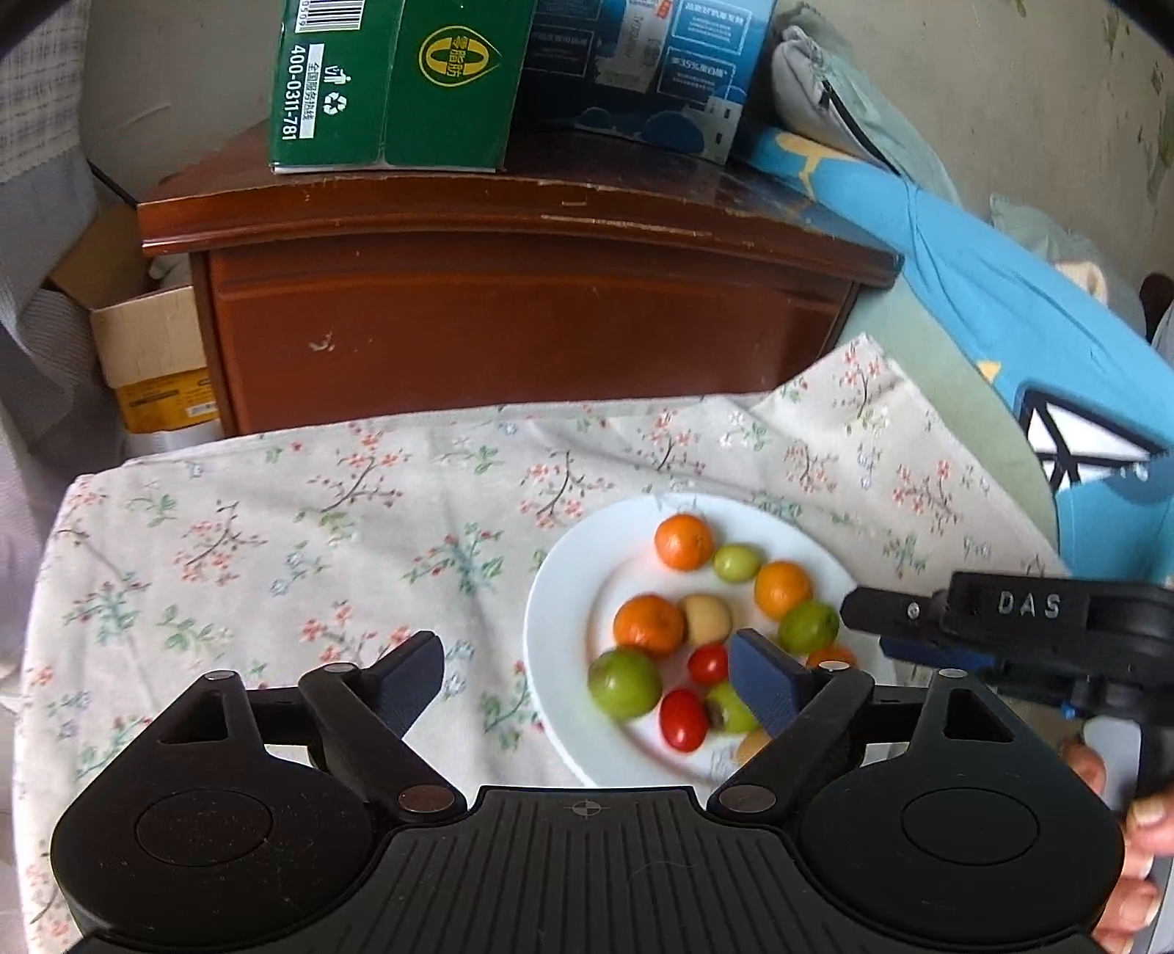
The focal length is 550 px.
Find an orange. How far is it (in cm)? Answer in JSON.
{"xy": [650, 624], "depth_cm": 23.8}
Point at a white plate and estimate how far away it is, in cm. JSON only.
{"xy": [605, 561], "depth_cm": 28.4}
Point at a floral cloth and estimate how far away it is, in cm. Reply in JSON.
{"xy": [271, 558], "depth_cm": 25.0}
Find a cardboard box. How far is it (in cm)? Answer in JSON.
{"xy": [438, 107], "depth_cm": 18.8}
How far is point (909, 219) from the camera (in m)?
0.33
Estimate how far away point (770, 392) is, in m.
0.42
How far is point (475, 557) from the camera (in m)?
0.28
